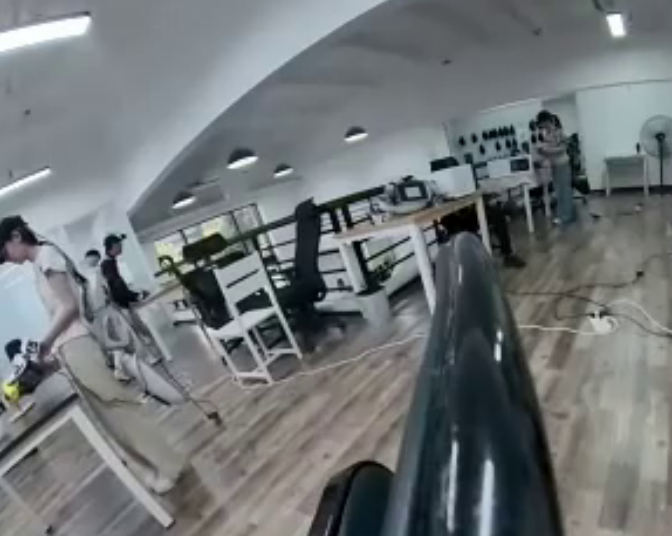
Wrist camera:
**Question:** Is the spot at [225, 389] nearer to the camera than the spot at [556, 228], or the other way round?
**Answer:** spot at [225, 389]

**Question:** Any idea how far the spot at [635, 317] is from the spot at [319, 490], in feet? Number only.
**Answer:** 6.6

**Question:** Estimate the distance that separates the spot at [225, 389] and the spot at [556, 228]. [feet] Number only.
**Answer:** 14.5

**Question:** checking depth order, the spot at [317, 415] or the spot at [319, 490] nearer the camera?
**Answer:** spot at [319, 490]

